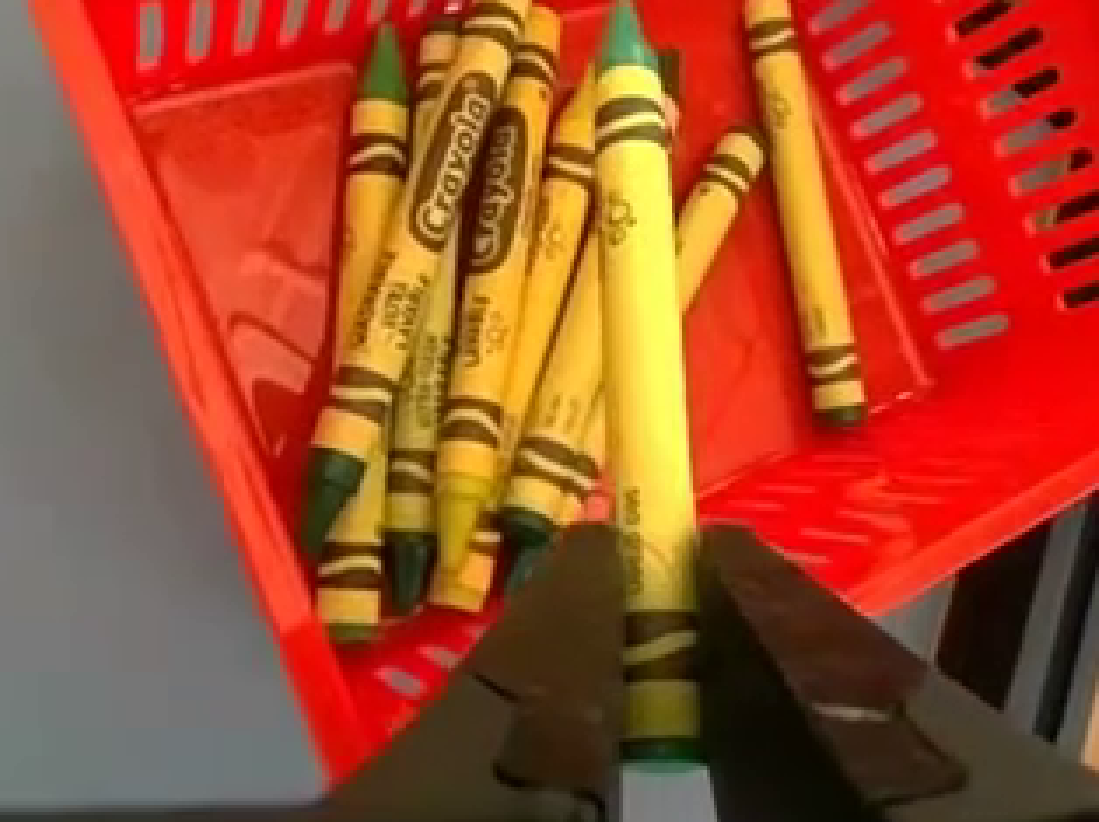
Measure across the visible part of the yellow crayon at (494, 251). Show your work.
True size ≈ 8.1 cm
Edge pixels: (452, 569), (523, 35)
Size in pixels = √((523 − 452)² + (569 − 35)²) = 539 px
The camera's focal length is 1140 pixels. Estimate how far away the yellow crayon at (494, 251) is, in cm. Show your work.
Distance from the camera = focal length × true size / size in pixels = 1140 × 8.1 / 539 = 17.1 cm
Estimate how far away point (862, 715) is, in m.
0.069
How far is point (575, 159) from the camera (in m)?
0.179
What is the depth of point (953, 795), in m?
0.060
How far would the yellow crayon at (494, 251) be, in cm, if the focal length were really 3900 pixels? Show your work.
Distance from the camera = focal length × true size / size in pixels = 3900 × 8.1 / 539 = 58.6 cm
